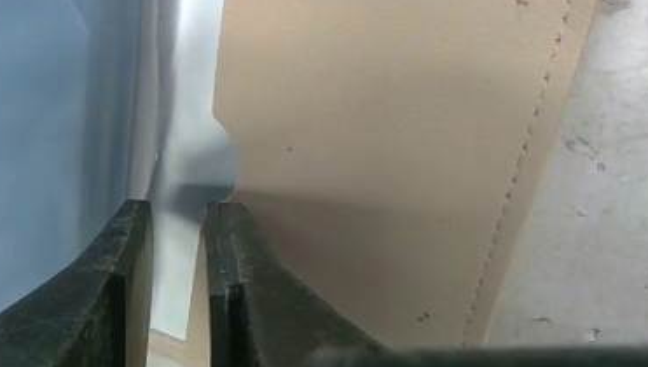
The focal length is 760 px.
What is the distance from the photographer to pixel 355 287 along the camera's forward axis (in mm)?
152

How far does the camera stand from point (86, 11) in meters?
0.127

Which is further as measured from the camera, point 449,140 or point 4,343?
point 449,140

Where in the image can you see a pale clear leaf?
[186,49]

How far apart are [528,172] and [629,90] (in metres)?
0.020

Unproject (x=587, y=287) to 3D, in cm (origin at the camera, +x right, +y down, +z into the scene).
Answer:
(4.5, 1.8, 14.0)

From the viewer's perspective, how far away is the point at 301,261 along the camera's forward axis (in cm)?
15.2

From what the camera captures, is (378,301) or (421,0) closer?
(421,0)

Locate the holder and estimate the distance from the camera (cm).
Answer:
(381, 103), 13.5 cm

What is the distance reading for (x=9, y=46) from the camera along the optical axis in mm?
123

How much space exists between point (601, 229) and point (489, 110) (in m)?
0.028

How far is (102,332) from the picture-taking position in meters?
0.082

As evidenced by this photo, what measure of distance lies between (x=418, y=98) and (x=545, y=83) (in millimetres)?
20

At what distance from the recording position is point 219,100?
143mm

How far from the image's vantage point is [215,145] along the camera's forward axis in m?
0.147

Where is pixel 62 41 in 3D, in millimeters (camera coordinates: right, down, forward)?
(-46, -25, 127)

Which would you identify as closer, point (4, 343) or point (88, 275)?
point (4, 343)

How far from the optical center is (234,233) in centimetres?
12.2

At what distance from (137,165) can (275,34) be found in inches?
1.68
